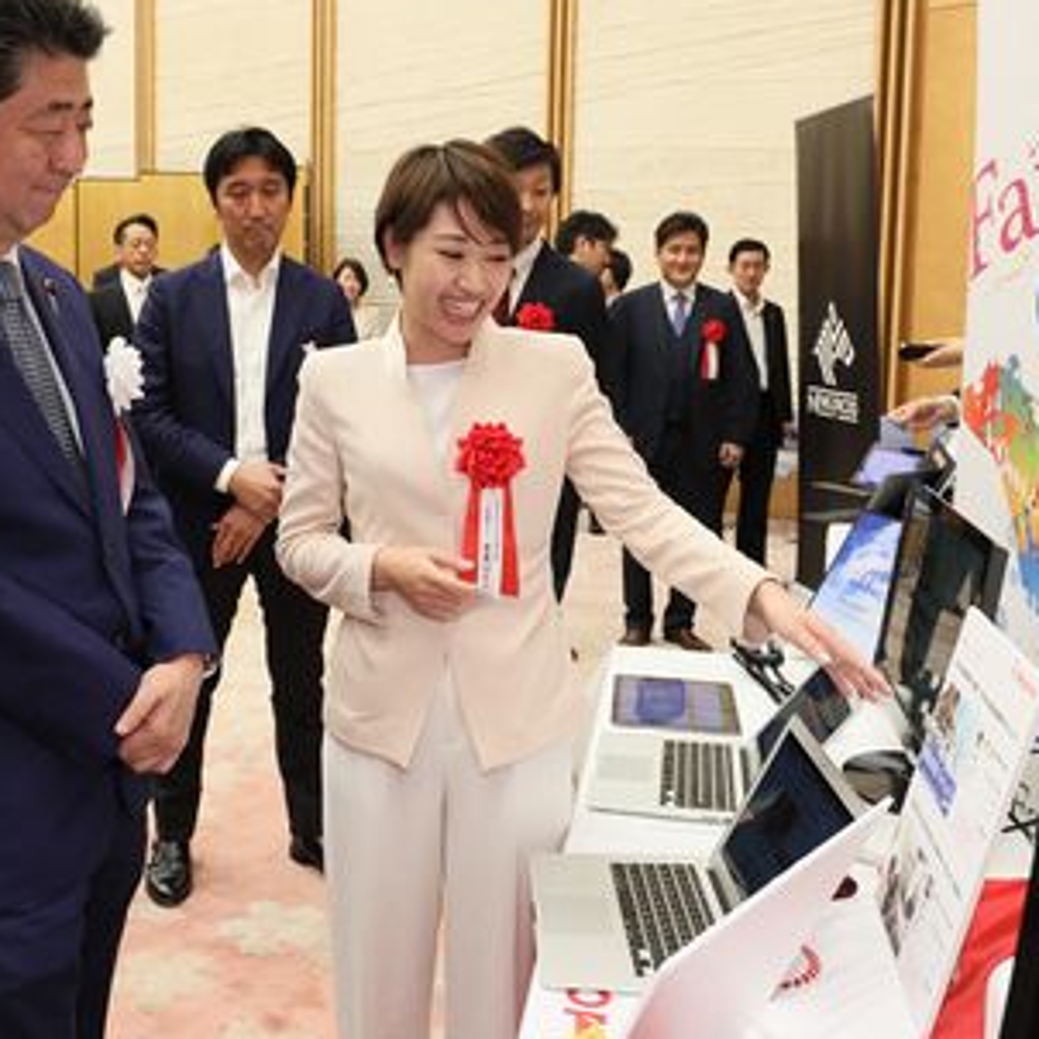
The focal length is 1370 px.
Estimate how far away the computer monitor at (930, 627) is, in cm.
184.5
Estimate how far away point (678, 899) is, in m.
1.421
